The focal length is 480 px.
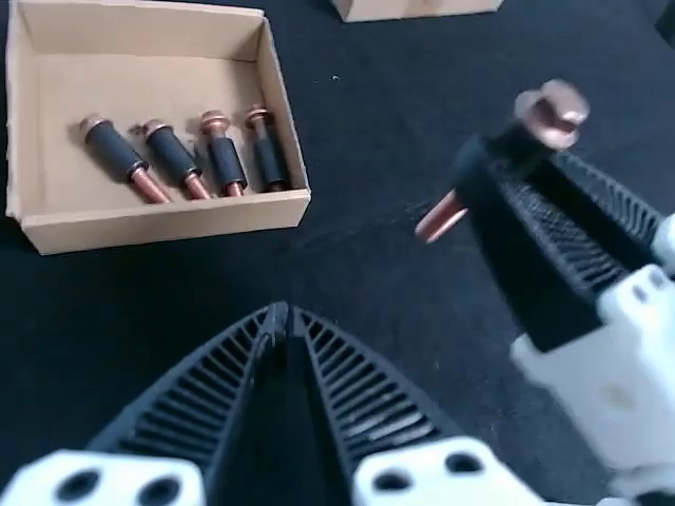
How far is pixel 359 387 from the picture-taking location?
0.311 ft

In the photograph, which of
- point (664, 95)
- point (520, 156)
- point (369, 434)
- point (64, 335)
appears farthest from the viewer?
point (664, 95)

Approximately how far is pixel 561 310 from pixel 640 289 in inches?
0.75

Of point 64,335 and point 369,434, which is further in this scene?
point 64,335

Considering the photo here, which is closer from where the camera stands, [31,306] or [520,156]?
[520,156]

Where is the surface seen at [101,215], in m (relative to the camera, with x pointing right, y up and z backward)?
(-0.117, 0.015, -0.251)

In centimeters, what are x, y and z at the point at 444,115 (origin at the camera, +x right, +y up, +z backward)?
(9.8, 10.7, -39.7)

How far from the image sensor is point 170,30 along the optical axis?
0.31m

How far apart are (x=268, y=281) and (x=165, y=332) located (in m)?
0.07

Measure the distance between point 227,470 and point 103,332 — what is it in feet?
0.67

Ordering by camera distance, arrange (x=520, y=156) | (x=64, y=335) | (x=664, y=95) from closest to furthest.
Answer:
(x=520, y=156)
(x=64, y=335)
(x=664, y=95)

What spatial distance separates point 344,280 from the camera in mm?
306

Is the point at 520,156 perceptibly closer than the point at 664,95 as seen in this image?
Yes

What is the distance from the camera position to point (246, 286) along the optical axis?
0.29 meters

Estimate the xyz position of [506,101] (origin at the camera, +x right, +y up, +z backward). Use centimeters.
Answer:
(16.0, 12.7, -42.6)

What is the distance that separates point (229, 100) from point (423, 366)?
0.22 meters

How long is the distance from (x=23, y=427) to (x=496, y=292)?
288 millimetres

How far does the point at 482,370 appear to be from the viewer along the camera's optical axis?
30.5cm

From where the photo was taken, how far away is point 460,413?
0.29 metres

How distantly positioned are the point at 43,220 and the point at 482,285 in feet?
0.88

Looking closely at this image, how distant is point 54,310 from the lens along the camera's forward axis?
0.26 m

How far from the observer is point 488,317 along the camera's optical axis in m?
0.32

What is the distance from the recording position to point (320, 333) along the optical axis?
0.365ft
